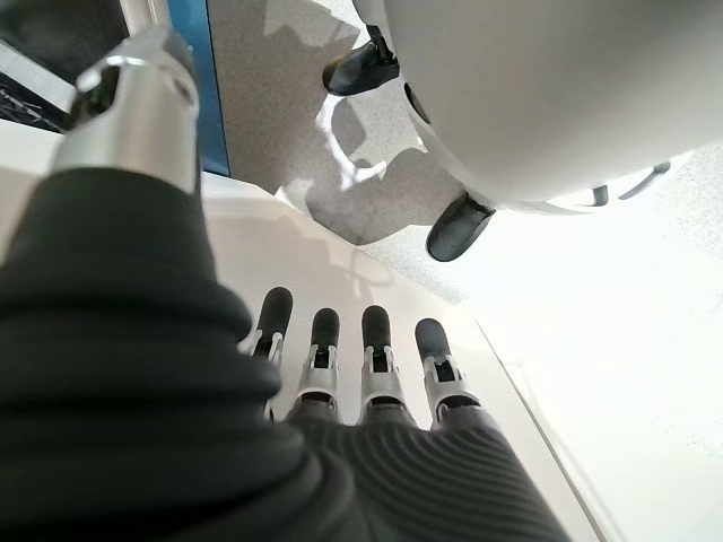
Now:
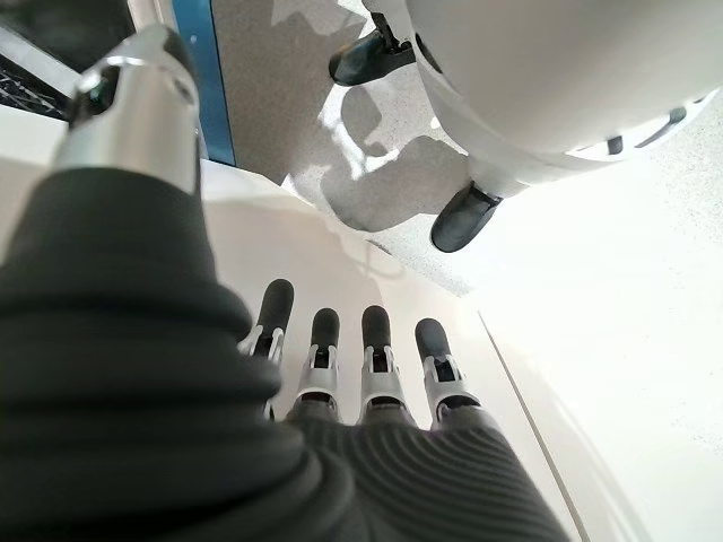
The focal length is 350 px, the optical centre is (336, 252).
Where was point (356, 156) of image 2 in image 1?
[346, 167]
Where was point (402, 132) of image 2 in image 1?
[397, 142]
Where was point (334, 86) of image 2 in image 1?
[328, 96]
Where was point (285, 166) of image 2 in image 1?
[278, 176]
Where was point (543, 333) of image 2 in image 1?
[539, 342]
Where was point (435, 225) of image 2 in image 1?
[431, 234]
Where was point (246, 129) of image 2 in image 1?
[239, 138]
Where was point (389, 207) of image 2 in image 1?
[383, 216]
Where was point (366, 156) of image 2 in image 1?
[357, 167]
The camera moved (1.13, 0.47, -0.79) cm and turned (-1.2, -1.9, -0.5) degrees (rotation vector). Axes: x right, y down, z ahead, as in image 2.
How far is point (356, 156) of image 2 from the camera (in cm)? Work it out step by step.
In image 1: (346, 167)
Lens distortion: small
Without the rotation = (346, 167) rotated by (1.2, 1.9, 0.5) degrees = (358, 159)
Parallax in y = 159 - 156 = 3 px, too small to triangulate
Estimated depth ~ 64.3 cm
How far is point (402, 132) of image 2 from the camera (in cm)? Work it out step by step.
In image 1: (397, 142)
Lens distortion: small
Without the rotation = (397, 142) rotated by (1.2, 1.9, 0.5) degrees = (411, 134)
Parallax in x = 411 - 402 = 9 px, too small to triangulate
Estimated depth ~ 61.7 cm
